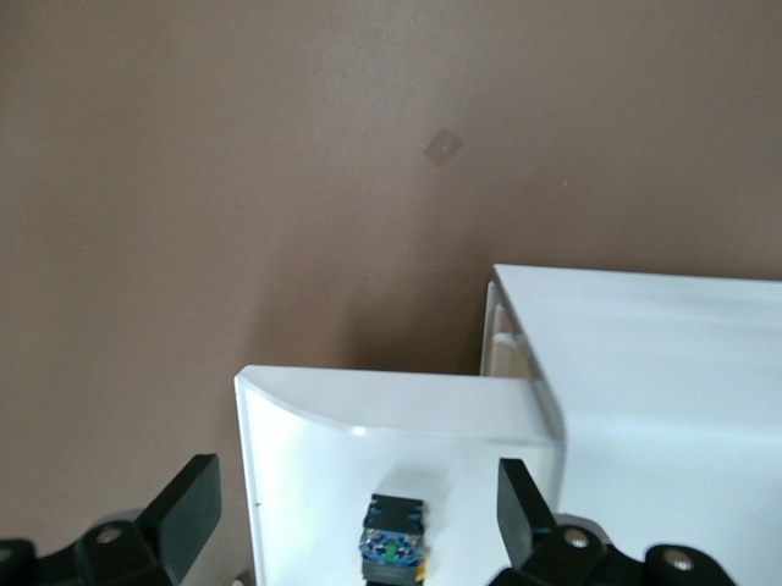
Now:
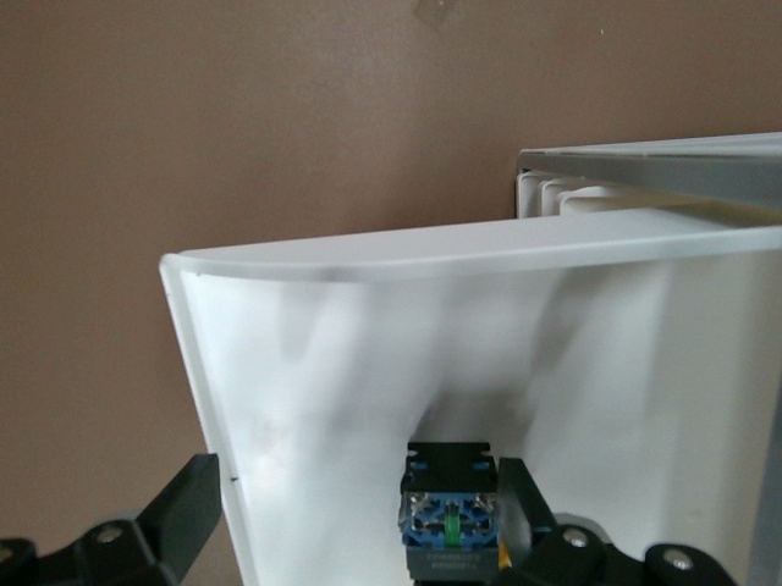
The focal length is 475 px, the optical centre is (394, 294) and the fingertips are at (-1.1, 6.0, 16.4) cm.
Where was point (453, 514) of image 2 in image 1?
[391, 544]
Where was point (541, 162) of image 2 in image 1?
[500, 291]
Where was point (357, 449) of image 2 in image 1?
[339, 493]
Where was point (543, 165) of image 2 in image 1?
[500, 294]
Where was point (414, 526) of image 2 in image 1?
[368, 548]
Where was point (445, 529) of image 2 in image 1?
[386, 552]
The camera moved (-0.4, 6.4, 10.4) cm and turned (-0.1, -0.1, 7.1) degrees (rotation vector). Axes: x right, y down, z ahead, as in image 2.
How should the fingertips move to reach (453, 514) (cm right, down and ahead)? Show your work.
In image 1: (391, 544)
Lens distortion: small
Corrected for the turn = (391, 544) rotated by (0.1, 0.1, -7.1) degrees = (423, 541)
Parallax in x = 423 - 453 = -30 px
Pixels from centre = 423 - 394 = 29 px
Depth = (focal length × move right - pixels from centre × move ahead) / parallax = (475 × (-0.4) - 29 × 10.4) / (-30) = (-190 - 301.6) / (-30) = -491.6 / (-30) = 16.4 cm
Right of the camera = (x - centre x) × depth / focal length = (453 - 394) × 16.4 / 475 = 2.0 cm
Down from the camera = (y - centre y) × depth / focal length = (514 - 294) × 16.4 / 475 = 7.6 cm
From the fingertips = (right, down, depth) - fingertips = (2.0, 7.6, 16.4) - (-1.1, 6.0, 16.4) = (3.1, 1.6, 0.0) cm
Between the fingers? maybe
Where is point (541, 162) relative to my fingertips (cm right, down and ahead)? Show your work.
In image 1: (500, 291)
Lens distortion: small
Corrected for the turn = (500, 291) rotated by (0.1, 0.1, -7.1) degrees = (500, 277)
Parallax in y = 277 - 162 = 115 px
Pixels from centre = 277 - 294 = -17 px
Depth = (focal length × move down - pixels from centre × move ahead) / parallax = (475 × 6.4 - (-17) × 10.4) / 115 = (3040 - (-176.8)) / 115 = 3216.8 / 115 = 28.0 cm
Right of the camera ≈ 8.8 cm
Down from the camera ≈ -7.9 cm
From the fingertips = (right, down, depth) - fingertips = (8.8, -7.9, 28.0) - (-1.1, 6.0, 16.4) = (9.9, -13.9, 11.6) cm
Between the fingers? no
